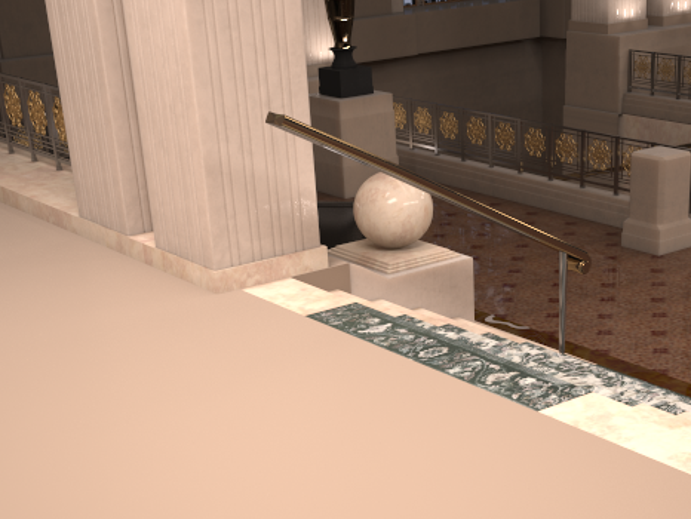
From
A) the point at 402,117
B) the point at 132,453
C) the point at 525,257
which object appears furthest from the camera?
the point at 402,117

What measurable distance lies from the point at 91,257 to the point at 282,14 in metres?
2.00

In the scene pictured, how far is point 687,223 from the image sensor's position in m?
11.3

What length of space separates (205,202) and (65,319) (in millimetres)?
971

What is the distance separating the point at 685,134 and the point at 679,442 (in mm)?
12257

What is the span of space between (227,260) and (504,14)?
18484 mm

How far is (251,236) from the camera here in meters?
7.47

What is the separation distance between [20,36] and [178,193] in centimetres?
1353

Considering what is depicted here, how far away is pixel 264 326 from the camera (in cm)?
678

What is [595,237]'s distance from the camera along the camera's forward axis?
1179 centimetres

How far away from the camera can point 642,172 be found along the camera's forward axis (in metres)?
11.2

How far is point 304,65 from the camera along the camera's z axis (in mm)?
7470

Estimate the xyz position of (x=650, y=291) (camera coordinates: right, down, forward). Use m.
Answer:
(2.38, 0.24, 10.19)

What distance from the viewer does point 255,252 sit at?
24.6 ft

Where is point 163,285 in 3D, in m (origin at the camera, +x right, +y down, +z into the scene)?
(-1.02, 0.16, 7.60)

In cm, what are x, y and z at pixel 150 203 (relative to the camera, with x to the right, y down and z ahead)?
(-112, -30, 785)

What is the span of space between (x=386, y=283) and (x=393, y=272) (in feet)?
0.43

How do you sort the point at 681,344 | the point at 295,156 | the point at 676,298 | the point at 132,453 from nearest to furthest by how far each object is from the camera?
1. the point at 132,453
2. the point at 295,156
3. the point at 681,344
4. the point at 676,298

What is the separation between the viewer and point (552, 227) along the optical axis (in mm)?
12215

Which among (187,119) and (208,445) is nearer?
(208,445)

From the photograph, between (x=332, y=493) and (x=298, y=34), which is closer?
(x=332, y=493)

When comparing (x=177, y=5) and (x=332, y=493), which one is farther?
(x=177, y=5)

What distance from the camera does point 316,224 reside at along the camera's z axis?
7699 millimetres
